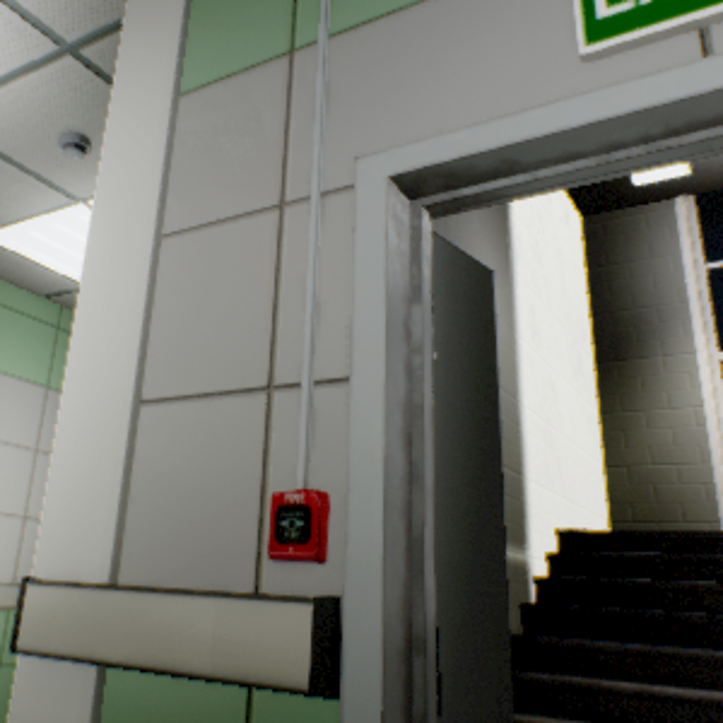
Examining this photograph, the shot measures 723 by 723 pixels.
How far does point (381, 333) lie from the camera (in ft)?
5.66

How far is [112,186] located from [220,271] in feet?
1.90

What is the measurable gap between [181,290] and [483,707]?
1.27 m

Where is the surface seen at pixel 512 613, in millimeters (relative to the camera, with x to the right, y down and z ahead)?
(844, 1443, 4771)

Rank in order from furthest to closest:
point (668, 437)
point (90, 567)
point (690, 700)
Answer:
point (668, 437), point (690, 700), point (90, 567)

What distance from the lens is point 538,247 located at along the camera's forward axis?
6.58m

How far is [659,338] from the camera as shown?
7.67 meters

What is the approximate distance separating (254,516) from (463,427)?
597mm

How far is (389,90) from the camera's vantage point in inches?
76.5

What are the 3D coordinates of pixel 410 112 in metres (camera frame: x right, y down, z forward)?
(0.12, -0.62, 1.89)

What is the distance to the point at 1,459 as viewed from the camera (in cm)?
542

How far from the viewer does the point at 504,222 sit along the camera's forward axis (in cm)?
577

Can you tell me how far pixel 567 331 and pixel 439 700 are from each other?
18.7 feet

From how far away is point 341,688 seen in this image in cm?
155

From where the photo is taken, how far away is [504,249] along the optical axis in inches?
223

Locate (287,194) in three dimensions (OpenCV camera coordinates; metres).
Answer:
(-0.20, -0.45, 2.01)

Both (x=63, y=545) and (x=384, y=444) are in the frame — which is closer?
(x=384, y=444)

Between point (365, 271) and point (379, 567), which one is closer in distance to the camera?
point (379, 567)

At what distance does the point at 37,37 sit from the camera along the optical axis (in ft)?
9.89

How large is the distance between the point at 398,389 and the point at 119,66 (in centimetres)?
159

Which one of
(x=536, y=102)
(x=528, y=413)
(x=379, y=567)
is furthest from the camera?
(x=528, y=413)

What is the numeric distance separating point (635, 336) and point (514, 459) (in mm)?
3157
